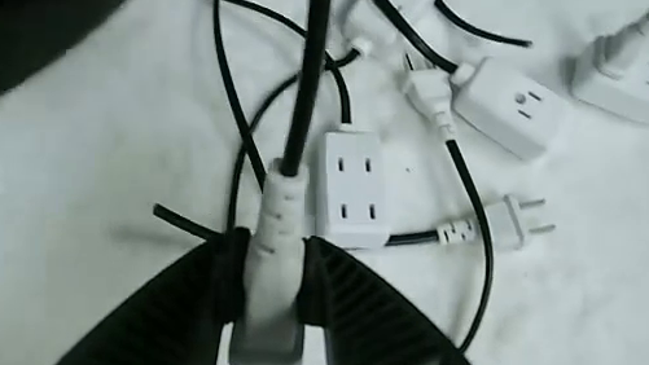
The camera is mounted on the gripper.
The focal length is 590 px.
the single outlet socket at (514,110) measured width (centimetres)	4.6
the white double outlet block at (352,188) range from camera (centimetres)	25.2
the single outlet socket at (514,110) or the pale plug at (266,309) in front	pale plug
the loose two-prong plug at (508,219)–the white double outlet block at (352,188) distance (centimetres)	7.1
